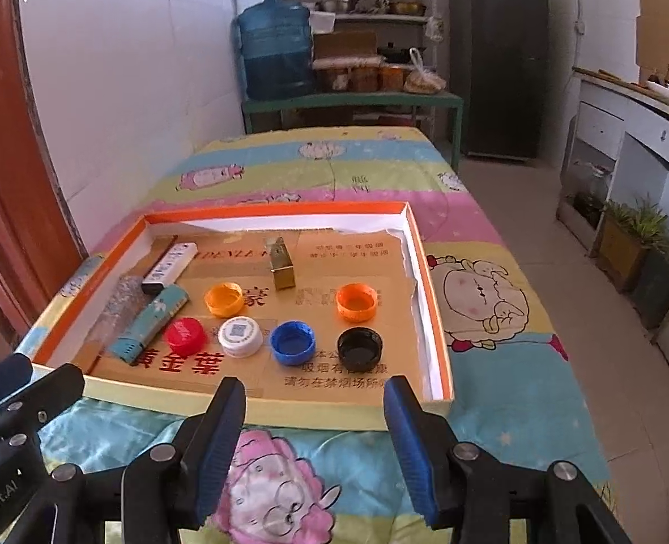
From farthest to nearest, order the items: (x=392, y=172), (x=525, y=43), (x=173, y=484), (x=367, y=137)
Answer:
(x=525, y=43) → (x=367, y=137) → (x=392, y=172) → (x=173, y=484)

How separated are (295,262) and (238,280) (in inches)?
2.18

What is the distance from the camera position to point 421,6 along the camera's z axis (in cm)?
169.7

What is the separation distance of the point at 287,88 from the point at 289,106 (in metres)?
0.080

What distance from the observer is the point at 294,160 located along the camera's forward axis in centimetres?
56.6

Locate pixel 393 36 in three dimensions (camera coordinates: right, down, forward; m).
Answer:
(0.434, -1.658, 2.014)

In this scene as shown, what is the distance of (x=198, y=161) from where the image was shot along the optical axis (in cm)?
63.0

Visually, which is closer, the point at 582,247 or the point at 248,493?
the point at 248,493

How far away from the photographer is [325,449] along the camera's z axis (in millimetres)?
177

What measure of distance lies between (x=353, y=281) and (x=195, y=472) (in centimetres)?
23.3

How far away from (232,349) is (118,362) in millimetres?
101

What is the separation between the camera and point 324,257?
1.065ft

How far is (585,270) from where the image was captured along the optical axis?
45.01 inches

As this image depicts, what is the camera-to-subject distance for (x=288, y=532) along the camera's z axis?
140 millimetres

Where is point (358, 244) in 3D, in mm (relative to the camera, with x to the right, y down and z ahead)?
(23, -27, 341)

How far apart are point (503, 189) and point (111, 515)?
79.53 inches

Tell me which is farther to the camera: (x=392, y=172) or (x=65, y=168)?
(x=392, y=172)

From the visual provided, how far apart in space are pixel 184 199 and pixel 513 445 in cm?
49.0

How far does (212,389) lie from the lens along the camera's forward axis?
213mm

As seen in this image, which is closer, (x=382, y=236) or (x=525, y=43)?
(x=382, y=236)

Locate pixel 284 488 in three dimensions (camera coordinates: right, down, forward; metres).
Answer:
(-0.026, 0.115, 0.158)

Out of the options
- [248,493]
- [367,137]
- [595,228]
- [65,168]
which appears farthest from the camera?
[595,228]

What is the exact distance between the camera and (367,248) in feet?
1.091
